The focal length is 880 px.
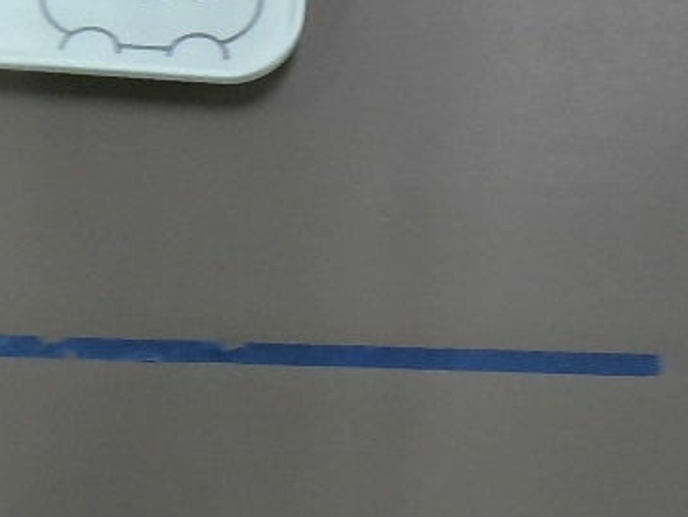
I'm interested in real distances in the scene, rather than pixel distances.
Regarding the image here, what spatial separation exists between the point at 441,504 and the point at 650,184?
0.171 m

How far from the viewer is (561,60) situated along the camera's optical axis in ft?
1.330

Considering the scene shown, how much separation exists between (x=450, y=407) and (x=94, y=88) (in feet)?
0.715

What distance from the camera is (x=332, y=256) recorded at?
39.7 cm

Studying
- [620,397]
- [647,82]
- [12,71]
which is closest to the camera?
[620,397]

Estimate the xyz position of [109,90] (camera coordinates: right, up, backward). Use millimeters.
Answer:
(-106, 76, -422)

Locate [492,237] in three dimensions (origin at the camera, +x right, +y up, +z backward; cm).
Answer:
(6.7, 0.9, -39.2)

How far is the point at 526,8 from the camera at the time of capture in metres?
0.412

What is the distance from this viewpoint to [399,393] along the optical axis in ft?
1.256

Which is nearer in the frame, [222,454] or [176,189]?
[222,454]

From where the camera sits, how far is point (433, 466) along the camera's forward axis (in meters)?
0.375

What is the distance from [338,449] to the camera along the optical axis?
1.249 ft

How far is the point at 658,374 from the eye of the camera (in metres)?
0.374

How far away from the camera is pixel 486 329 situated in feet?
1.262

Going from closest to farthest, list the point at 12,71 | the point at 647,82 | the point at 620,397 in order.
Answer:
1. the point at 620,397
2. the point at 647,82
3. the point at 12,71

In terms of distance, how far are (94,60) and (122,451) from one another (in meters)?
0.178

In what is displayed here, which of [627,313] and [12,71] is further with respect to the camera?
[12,71]

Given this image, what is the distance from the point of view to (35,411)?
1.299ft

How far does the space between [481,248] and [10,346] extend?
8.38 inches

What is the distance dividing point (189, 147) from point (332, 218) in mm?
73

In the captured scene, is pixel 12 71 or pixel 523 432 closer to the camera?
pixel 523 432

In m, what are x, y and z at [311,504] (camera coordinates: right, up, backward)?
(-0.014, -0.106, -0.377)

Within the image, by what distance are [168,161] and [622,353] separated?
22.1 centimetres
